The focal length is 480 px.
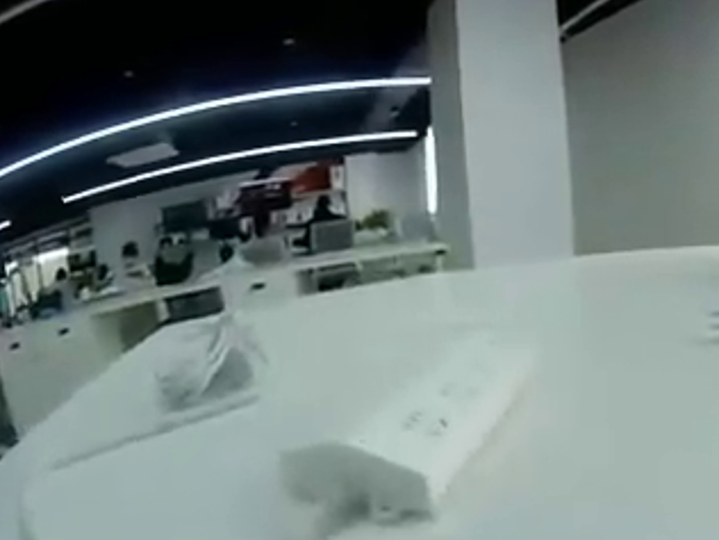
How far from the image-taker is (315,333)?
64.5 centimetres

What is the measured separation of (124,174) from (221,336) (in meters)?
5.88

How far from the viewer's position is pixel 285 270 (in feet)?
8.17

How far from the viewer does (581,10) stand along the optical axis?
122.75 inches

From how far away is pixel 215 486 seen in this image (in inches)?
10.78

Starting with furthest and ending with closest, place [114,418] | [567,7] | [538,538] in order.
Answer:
[567,7]
[114,418]
[538,538]

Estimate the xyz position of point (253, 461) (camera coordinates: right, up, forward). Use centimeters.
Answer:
(-7.6, -12.0, 29.9)

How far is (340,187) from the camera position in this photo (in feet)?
18.26

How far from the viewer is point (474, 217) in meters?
2.76

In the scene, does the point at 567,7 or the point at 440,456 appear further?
the point at 567,7

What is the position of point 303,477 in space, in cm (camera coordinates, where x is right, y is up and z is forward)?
(-3.5, -10.7, 24.2)

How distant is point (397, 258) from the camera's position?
10.198 ft

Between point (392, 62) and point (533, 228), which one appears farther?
point (392, 62)

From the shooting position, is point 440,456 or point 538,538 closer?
point 538,538

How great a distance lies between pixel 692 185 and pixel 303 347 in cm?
287.0

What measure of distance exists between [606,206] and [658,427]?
142.73 inches

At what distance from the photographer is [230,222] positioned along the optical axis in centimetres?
540.0

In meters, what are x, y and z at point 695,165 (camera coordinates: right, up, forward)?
(1.994, 0.737, 2.413)

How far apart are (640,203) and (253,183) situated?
13.364 ft

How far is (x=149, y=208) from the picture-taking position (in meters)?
5.53

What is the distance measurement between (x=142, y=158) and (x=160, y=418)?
574.8 cm

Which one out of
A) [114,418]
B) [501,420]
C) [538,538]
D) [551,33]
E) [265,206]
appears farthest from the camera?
[265,206]

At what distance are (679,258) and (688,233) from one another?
83.06 inches
